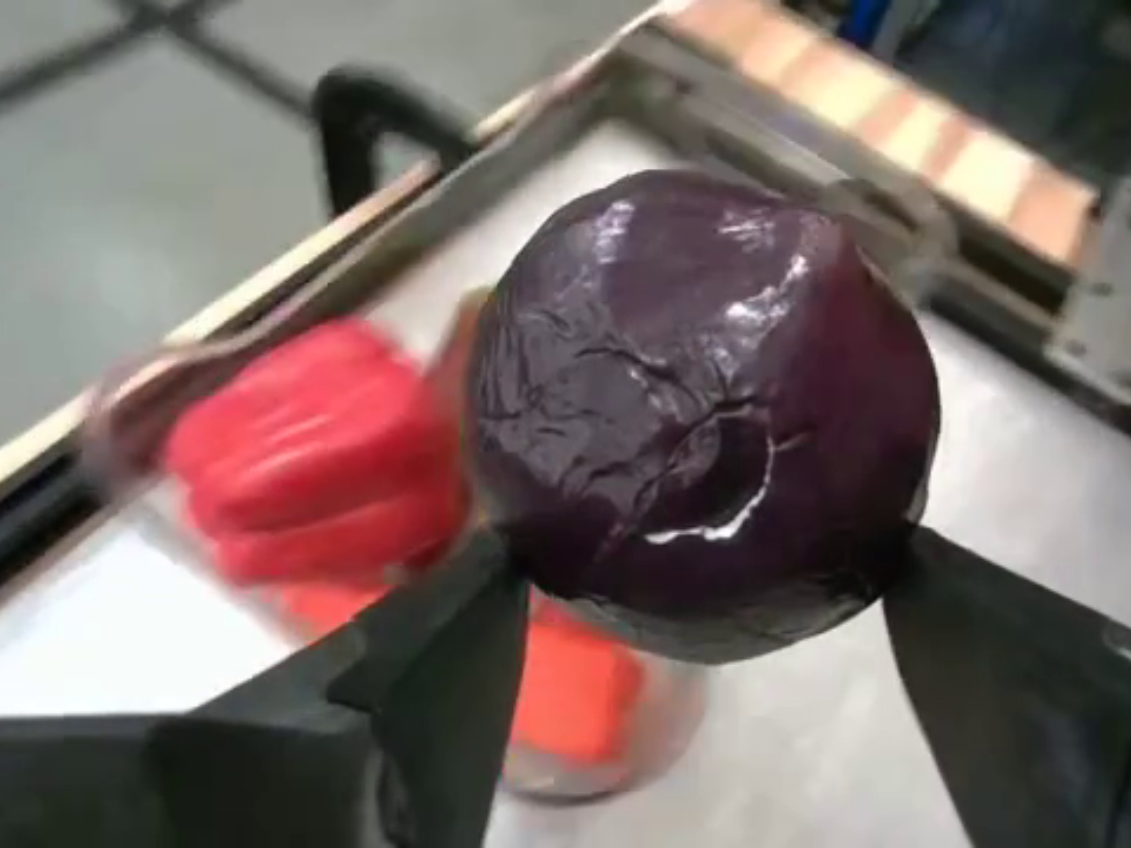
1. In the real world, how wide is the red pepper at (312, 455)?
about 0.072 meters
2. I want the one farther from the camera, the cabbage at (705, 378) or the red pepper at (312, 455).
the red pepper
